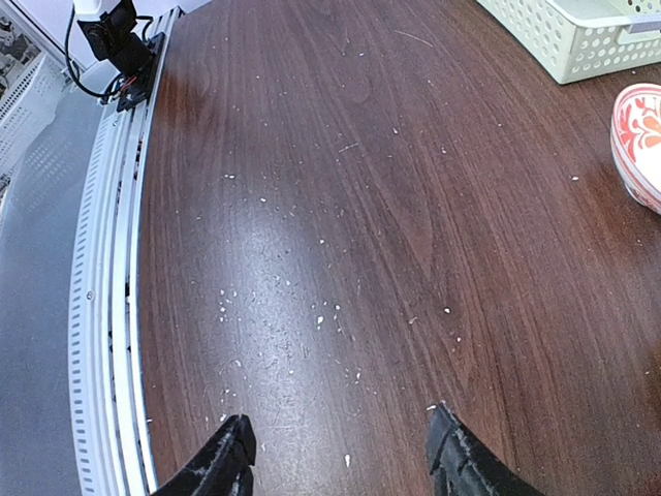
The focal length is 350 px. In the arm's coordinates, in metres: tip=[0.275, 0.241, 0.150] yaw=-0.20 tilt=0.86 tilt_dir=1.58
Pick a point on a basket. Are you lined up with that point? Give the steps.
Basket: pixel (581, 38)
Where the gripper would land if lowered vertically: (391, 408)
Offset right in the picture ≈ 0.195 m
Offset up in the picture ≈ 0.248 m
Picture right, in the arm's axes = (cos(yaw), sin(yaw)) = (cos(-0.20), sin(-0.20)) = (0.980, -0.199)
Picture up, in the arm's axes = (-sin(yaw), cos(yaw)) = (0.199, 0.980)
Move = offset right * picture right + offset up * picture up = 0.195 * (0.980, -0.199) + 0.248 * (0.199, 0.980) = (0.240, 0.204) m
New position = tip + move = (0.275, 0.241) + (0.240, 0.204) = (0.515, 0.445) m
Distance to move = sqrt(0.240^2 + 0.204^2) = 0.315 m
Lined up (within 0.02 m)? 0.315 >= 0.02, so no
